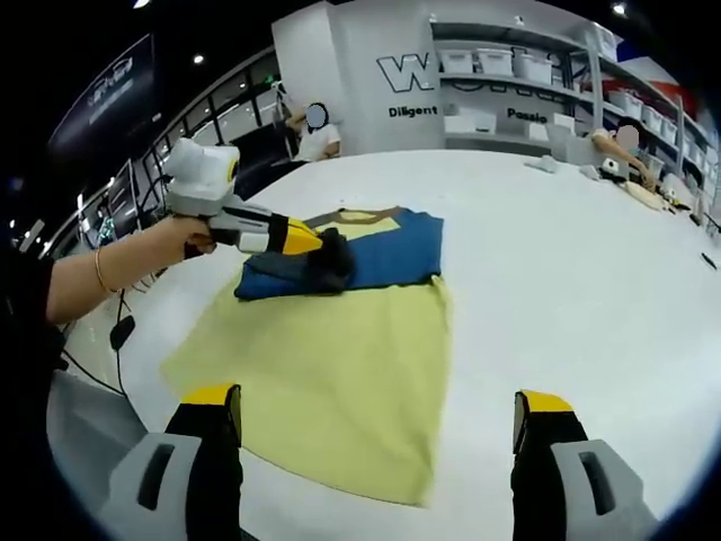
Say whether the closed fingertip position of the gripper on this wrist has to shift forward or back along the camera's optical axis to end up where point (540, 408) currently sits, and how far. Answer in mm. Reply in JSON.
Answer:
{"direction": "back", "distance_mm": 56}

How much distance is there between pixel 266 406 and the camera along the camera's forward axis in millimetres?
191

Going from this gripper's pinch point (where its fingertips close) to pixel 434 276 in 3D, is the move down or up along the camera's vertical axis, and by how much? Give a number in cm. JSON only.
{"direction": "up", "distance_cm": 6.2}

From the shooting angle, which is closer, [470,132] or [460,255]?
[460,255]

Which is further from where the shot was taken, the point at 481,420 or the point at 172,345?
the point at 172,345

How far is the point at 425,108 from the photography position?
2002 millimetres

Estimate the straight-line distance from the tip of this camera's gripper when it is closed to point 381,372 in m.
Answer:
0.083

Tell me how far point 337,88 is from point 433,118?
3.474ft

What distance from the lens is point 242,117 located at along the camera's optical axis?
2.747 metres

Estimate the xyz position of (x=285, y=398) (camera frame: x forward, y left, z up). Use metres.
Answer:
(0.196, 0.084, -0.111)

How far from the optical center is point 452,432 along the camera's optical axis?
0.500 feet

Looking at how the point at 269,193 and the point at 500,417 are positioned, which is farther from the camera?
the point at 269,193

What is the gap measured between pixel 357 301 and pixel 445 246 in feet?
0.515

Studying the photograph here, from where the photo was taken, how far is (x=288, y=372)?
0.218 m

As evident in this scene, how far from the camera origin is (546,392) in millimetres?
152

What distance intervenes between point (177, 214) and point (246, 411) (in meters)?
0.211

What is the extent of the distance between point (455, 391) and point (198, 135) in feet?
17.416

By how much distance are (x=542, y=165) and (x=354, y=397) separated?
0.887 m

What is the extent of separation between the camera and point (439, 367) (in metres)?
0.198

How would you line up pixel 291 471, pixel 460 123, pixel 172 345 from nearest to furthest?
pixel 291 471
pixel 172 345
pixel 460 123

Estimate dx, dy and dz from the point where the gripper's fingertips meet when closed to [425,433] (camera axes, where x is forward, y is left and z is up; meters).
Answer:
(0.027, -0.029, -0.062)

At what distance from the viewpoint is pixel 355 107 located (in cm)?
214.2

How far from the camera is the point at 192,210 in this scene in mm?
172

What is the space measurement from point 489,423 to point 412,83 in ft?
9.168

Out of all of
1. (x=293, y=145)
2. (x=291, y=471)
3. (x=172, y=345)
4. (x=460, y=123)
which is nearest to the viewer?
(x=291, y=471)

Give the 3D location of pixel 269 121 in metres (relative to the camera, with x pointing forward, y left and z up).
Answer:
(2.757, 1.580, 2.448)

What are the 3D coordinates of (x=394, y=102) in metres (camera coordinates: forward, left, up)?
(2.023, -0.227, 1.942)
